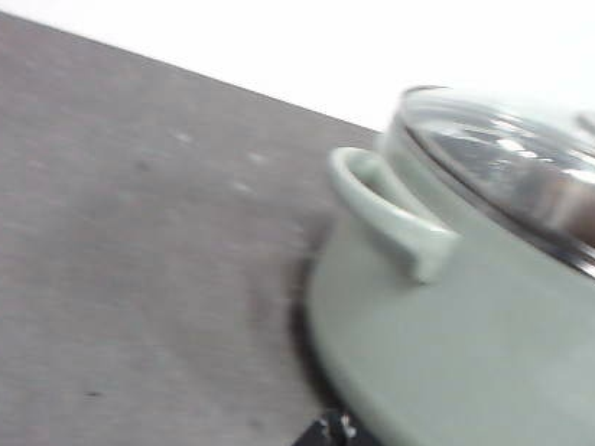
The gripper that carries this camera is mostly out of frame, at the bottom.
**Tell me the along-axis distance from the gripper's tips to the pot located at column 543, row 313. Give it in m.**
Close to 0.112 metres.

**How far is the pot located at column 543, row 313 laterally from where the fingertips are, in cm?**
That's 7.7 centimetres right.

